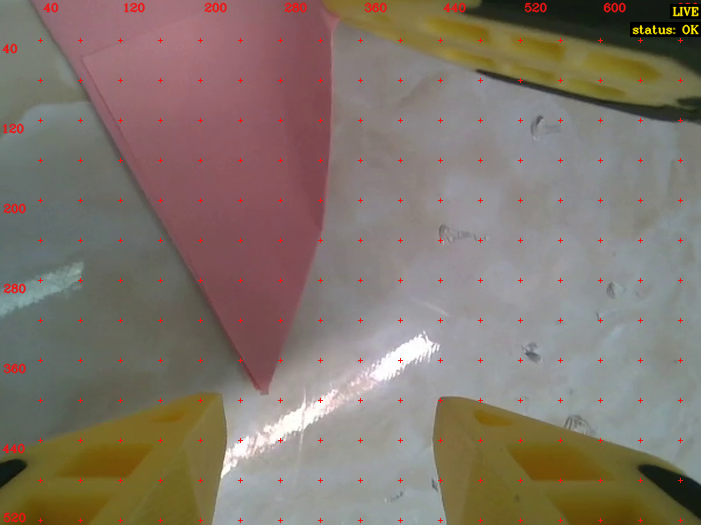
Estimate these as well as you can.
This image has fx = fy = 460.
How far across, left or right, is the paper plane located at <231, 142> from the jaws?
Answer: Left by 2.6 cm
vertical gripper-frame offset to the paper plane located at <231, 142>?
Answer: Up by 4.5 cm
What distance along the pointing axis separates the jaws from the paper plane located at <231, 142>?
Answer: 5.2 cm
